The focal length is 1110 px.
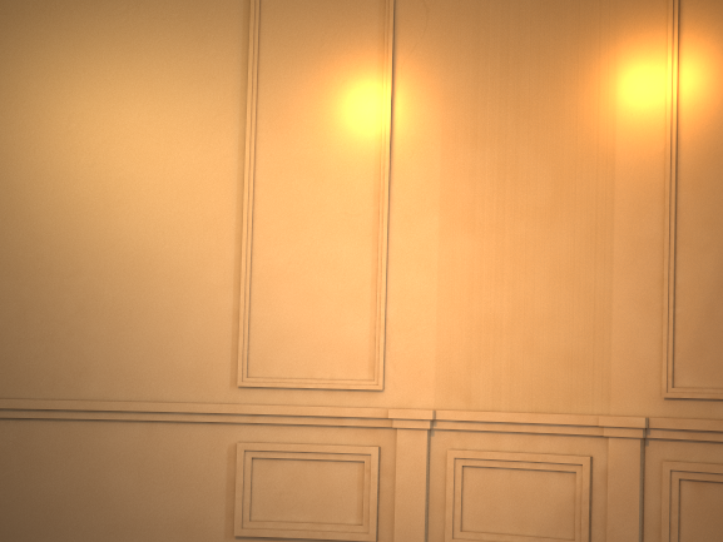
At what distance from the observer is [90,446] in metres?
5.31

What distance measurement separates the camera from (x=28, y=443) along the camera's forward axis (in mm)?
5262

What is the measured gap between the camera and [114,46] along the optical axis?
18.1ft

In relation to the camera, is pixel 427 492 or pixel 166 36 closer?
pixel 427 492

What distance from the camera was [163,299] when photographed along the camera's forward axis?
5.40 meters

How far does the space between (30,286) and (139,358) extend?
599mm

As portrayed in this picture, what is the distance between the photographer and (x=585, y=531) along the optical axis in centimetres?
471

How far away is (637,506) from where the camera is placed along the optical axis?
457cm

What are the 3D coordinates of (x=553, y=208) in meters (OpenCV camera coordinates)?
(0.87, -0.28, 4.99)

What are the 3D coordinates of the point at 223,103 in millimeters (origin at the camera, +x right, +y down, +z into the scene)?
(-661, -808, 5504)

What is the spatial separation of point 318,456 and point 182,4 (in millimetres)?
2284

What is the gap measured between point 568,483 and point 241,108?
2.38 m

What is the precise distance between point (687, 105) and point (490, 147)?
0.93m

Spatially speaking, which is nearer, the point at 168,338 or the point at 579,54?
the point at 579,54

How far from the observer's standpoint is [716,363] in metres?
4.46

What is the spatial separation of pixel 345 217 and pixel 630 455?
1767 millimetres

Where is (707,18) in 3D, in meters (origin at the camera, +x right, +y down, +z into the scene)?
(1.46, -1.07, 4.65)

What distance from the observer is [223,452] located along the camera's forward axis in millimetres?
5324

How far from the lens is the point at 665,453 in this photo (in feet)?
15.0

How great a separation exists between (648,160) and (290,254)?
5.73ft
